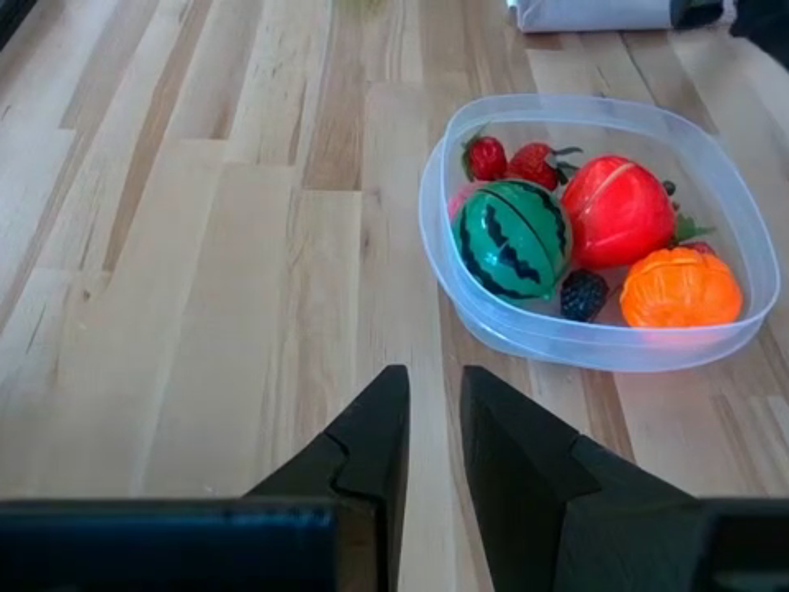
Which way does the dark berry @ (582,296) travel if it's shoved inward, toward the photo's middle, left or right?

left

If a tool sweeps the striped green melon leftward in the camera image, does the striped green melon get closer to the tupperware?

no

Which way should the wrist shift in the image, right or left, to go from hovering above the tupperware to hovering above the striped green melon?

left

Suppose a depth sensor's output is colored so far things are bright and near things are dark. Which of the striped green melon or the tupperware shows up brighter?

the tupperware

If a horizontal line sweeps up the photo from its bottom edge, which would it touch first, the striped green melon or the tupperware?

the striped green melon

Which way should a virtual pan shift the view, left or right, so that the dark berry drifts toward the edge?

left

